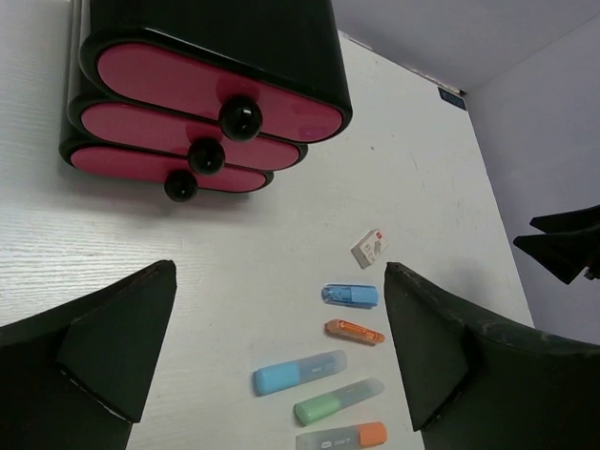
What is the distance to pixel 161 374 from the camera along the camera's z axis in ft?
1.04

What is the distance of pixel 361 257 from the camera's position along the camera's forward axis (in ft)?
1.65

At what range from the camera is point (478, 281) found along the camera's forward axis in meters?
0.68

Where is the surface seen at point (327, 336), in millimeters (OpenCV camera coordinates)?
(32, 130, 437)

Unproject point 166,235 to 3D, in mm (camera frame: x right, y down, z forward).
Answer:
(-129, 11, 359)

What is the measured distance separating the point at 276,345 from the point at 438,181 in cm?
46.9

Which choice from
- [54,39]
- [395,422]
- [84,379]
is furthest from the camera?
[395,422]

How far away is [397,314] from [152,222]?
0.29 m

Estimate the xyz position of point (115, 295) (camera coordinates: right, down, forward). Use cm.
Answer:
(-5.1, 1.9, 10.2)

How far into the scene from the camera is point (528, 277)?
31.47 inches

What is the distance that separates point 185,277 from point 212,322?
0.05m

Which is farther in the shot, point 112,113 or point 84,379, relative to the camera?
point 112,113

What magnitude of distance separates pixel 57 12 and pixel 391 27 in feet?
1.78

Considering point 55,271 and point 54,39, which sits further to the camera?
point 54,39

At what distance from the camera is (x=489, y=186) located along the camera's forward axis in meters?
0.83

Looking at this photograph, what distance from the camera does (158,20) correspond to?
0.668 feet

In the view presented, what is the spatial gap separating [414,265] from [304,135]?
1.130 feet

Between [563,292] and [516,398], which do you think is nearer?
[516,398]

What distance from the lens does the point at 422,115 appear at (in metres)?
0.75

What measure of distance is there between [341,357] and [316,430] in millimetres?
83

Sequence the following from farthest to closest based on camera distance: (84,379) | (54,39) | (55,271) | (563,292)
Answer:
1. (563,292)
2. (54,39)
3. (55,271)
4. (84,379)

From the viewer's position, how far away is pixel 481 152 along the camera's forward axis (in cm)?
89.3

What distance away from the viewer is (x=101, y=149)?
289 millimetres
